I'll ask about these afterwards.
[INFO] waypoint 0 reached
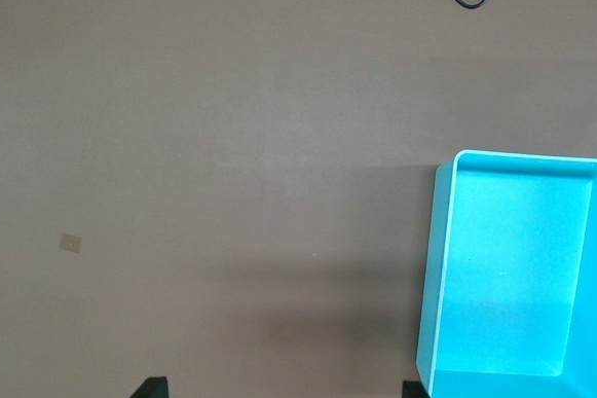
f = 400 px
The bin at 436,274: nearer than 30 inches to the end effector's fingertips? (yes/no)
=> Yes.
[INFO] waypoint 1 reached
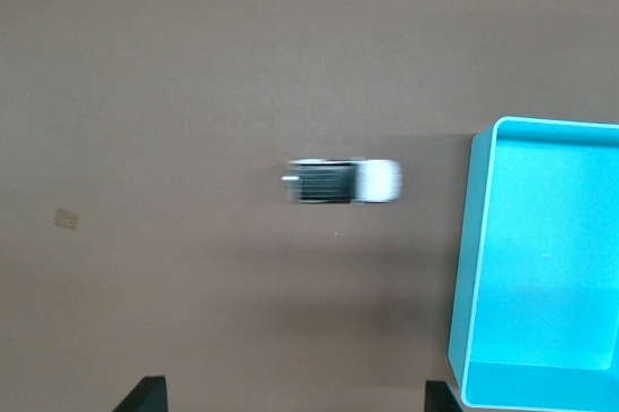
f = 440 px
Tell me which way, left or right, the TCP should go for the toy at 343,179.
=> right
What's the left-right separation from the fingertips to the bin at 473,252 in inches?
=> right 6.8
